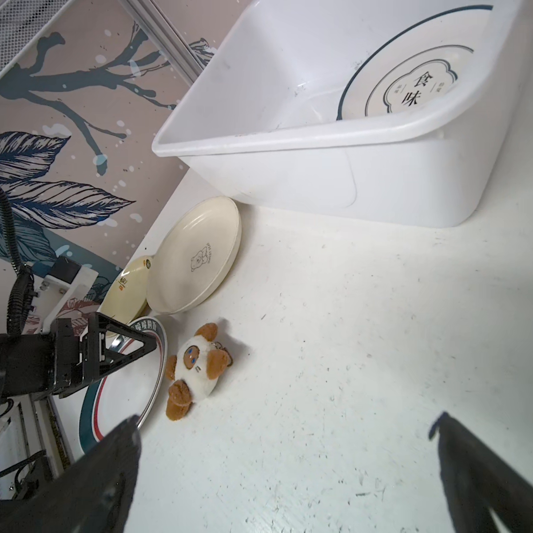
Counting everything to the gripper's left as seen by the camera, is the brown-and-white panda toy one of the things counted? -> yes
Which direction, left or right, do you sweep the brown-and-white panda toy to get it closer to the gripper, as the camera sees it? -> right
